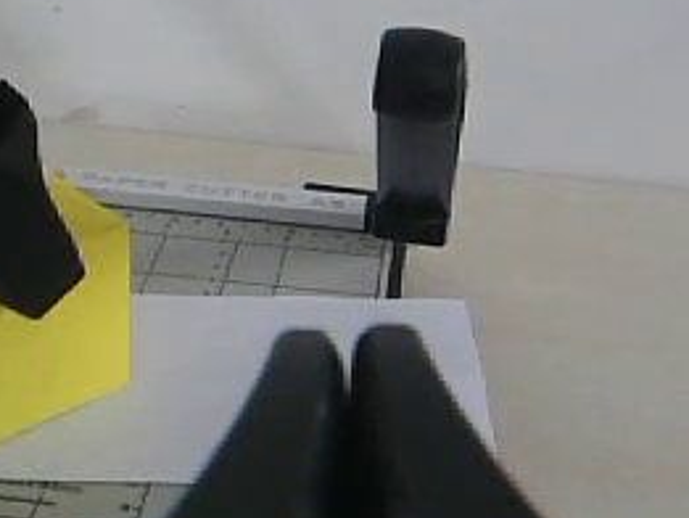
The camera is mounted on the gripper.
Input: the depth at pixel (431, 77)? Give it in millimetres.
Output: 258 mm
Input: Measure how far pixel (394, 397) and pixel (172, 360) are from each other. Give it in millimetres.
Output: 373 mm
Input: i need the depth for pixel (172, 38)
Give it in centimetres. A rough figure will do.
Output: 68 cm
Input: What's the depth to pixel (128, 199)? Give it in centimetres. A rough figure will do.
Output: 56 cm
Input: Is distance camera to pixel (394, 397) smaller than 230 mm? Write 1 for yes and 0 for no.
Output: 1
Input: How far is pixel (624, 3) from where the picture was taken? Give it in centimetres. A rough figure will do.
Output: 64 cm
